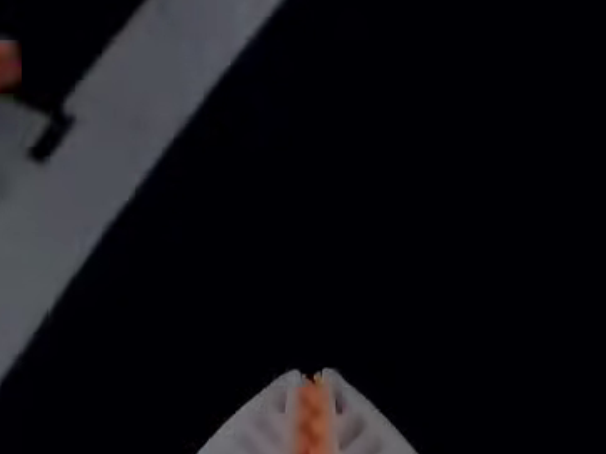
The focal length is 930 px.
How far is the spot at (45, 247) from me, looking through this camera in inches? about 25.9 inches
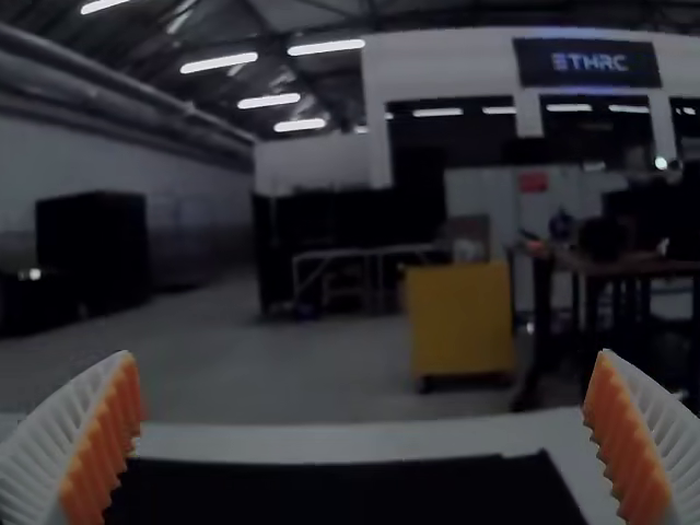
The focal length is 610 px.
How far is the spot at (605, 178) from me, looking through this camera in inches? about 198.7 inches
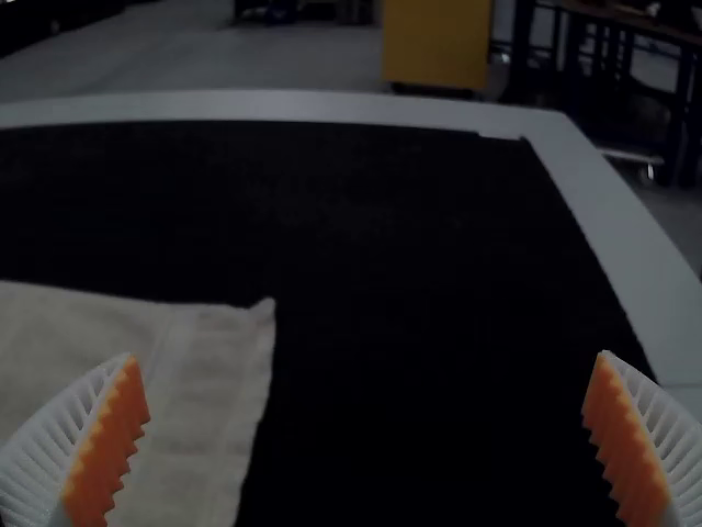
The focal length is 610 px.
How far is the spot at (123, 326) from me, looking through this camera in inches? about 16.8 inches
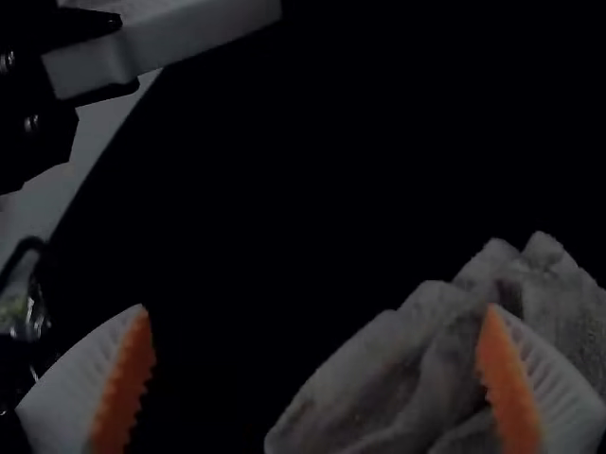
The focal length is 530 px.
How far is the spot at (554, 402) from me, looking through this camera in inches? about 3.7 inches
